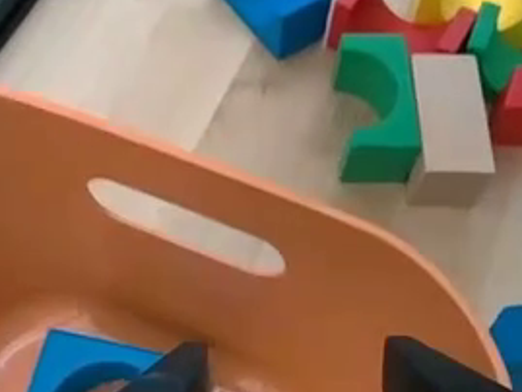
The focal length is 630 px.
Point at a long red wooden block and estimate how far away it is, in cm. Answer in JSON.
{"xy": [363, 16], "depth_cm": 30.3}
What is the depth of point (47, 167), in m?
0.177
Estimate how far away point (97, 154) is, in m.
0.165
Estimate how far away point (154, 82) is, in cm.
30.6
